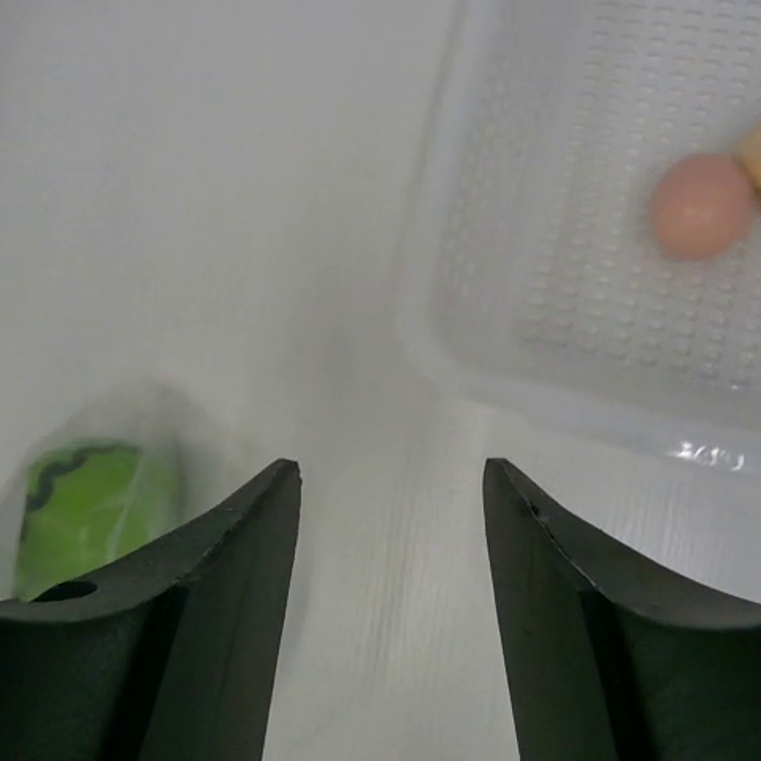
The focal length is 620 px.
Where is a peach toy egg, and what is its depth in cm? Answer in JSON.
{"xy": [703, 198], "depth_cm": 30.0}
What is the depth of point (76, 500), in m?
0.301
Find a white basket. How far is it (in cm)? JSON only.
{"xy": [757, 360], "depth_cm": 31.9}
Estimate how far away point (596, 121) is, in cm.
35.0
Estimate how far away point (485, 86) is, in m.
0.263
